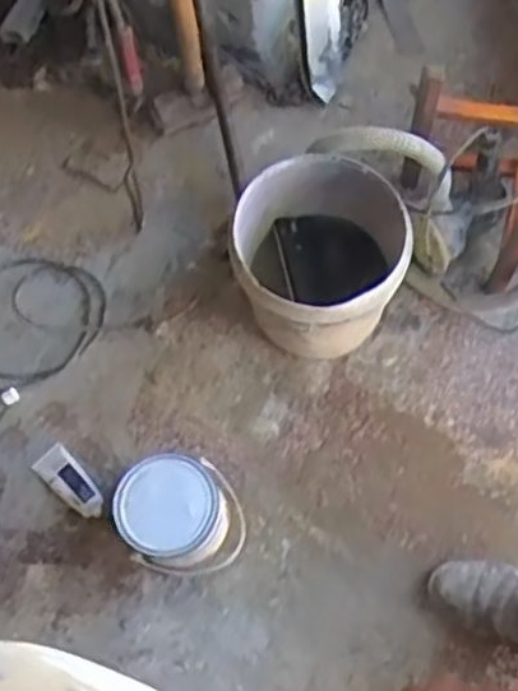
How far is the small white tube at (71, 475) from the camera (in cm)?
135.4
